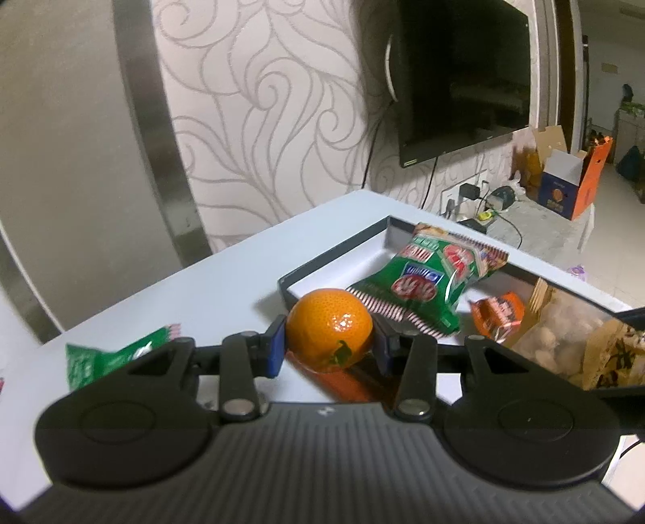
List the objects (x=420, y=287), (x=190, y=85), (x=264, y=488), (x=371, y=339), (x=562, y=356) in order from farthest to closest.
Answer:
(x=190, y=85) > (x=420, y=287) > (x=371, y=339) > (x=562, y=356) > (x=264, y=488)

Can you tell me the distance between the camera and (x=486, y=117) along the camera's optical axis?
79.9cm

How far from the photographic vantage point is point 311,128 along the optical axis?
57.0 cm

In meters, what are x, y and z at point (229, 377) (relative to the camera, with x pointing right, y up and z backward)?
(-0.027, -0.035, -0.074)

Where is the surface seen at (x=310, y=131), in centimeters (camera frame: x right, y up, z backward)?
(-3.2, 24.0, -57.1)

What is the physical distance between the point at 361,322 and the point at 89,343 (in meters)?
0.36

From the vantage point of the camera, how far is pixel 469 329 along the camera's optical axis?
0.829 feet

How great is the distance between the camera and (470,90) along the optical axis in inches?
27.32

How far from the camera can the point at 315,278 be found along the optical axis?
1.026ft

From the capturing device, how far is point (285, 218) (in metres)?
0.62

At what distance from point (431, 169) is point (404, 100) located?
0.32 m

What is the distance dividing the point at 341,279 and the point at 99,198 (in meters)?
0.37

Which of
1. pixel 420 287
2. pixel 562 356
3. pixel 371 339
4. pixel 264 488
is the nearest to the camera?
pixel 264 488

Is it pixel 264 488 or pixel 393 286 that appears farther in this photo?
pixel 393 286

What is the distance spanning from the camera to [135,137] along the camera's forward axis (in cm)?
34.4

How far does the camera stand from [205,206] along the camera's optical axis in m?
0.51

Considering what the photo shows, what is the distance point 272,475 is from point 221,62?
540 millimetres

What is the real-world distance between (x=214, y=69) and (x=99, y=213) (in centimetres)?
29.5

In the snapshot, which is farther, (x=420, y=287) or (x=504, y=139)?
(x=504, y=139)

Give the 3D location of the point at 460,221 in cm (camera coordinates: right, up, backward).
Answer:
(50.4, 10.9, -104.9)

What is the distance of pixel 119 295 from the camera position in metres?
0.41

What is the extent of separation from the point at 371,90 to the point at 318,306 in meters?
0.63

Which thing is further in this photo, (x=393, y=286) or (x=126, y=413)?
(x=393, y=286)
